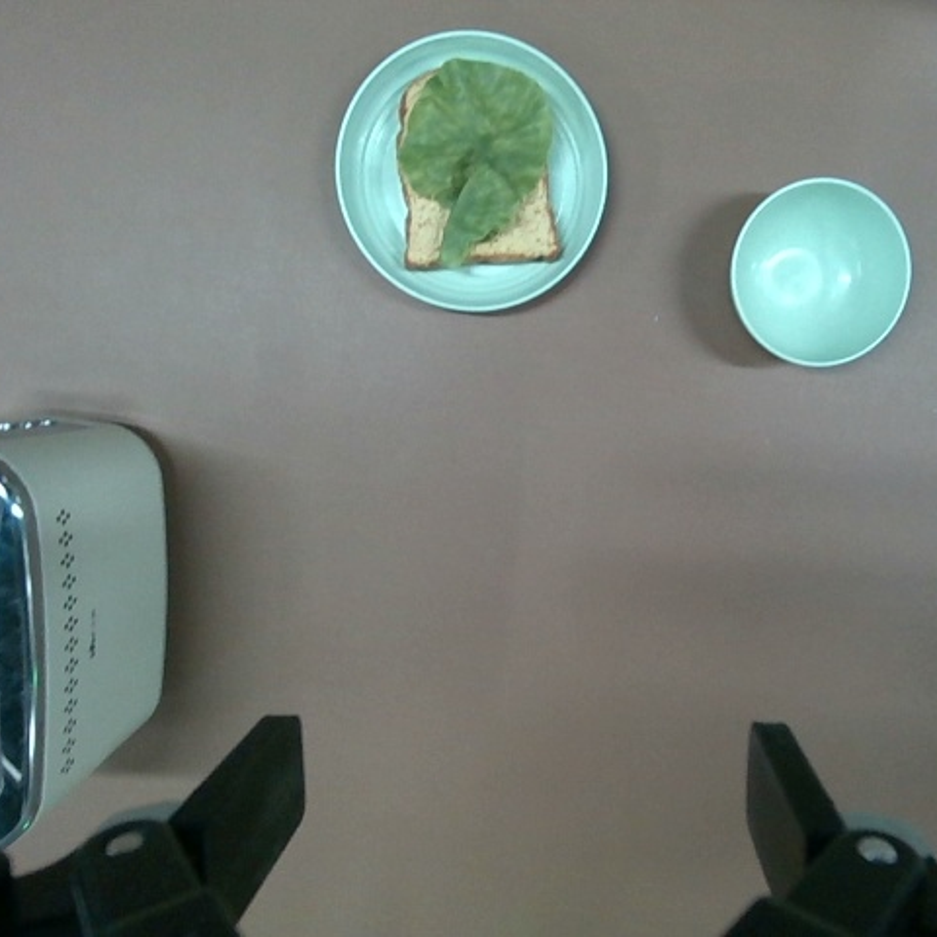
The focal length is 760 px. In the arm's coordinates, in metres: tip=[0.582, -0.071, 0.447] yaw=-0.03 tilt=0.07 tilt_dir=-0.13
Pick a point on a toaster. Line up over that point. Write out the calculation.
Toaster: pixel (53, 498)
Spot straight below the gripper: (524, 501)
Gap right in the picture ≈ -0.278 m
Gap up in the picture ≈ 0.028 m
Picture right, in the arm's axes = (cos(yaw), sin(yaw)) = (cos(-0.03), sin(-0.03)) = (1.000, -0.030)
Picture up, in the arm's axes = (-sin(yaw), cos(yaw)) = (0.030, 1.000)
Move = gap right × picture right + gap up × picture up = -0.278 × (1.000, -0.030) + 0.028 × (0.030, 1.000) = (-0.277, 0.036) m
Target = tip + move = (0.582, -0.071) + (-0.277, 0.036) = (0.305, -0.035) m
Distance to move = √((-0.277)² + 0.036²) = 0.279 m
Already lined up (within 0.02 m)? 0.279 ≥ 0.02, so no
